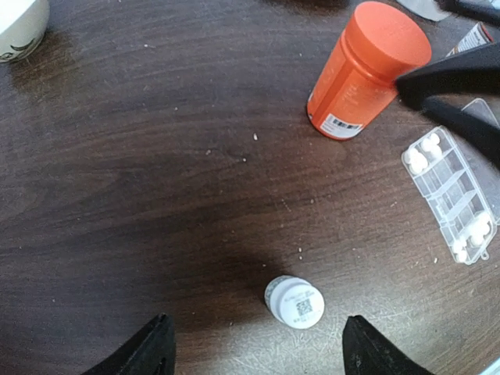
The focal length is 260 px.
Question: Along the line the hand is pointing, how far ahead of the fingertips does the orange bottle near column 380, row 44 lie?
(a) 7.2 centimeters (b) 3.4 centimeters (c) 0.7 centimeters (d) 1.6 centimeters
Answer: a

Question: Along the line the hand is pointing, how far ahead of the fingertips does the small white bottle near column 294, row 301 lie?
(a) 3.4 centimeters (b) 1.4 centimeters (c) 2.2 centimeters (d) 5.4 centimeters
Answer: a

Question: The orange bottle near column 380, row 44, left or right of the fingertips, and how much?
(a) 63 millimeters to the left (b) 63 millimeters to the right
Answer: b

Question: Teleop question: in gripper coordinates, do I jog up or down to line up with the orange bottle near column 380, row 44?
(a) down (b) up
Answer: b

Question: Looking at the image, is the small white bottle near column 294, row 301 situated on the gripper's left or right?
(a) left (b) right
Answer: b

